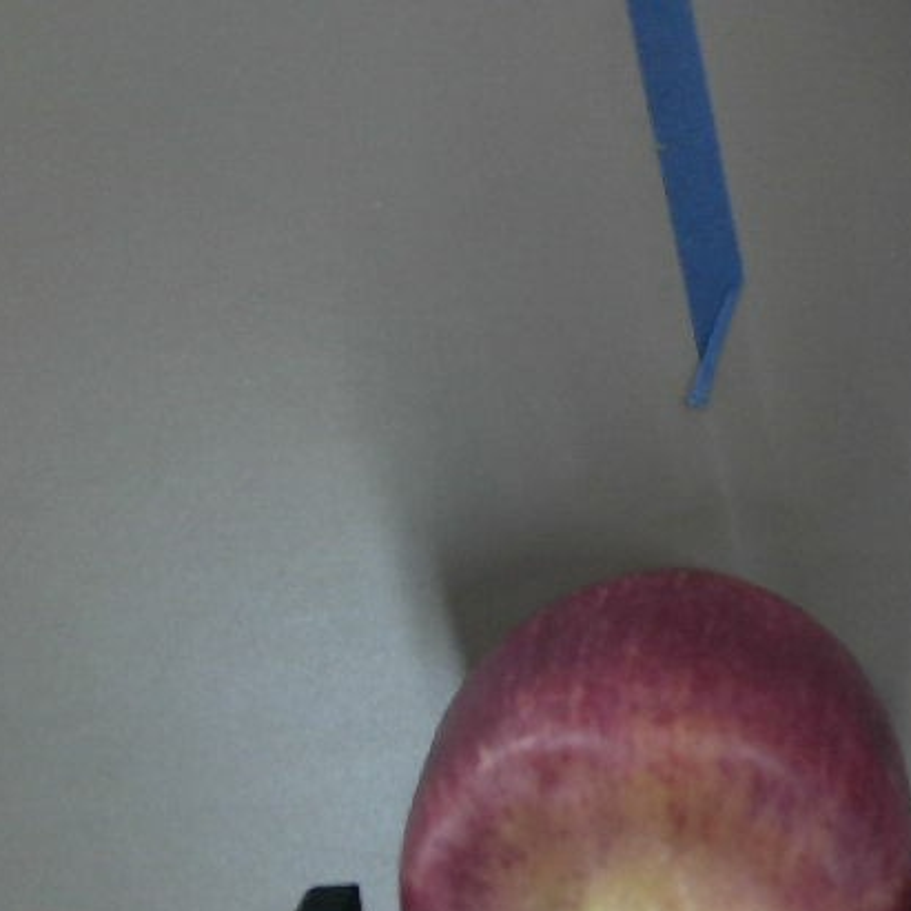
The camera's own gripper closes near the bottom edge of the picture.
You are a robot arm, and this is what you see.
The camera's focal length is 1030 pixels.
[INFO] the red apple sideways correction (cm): left 0.4
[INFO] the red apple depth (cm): 12.2
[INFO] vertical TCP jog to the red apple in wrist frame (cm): up 2.4
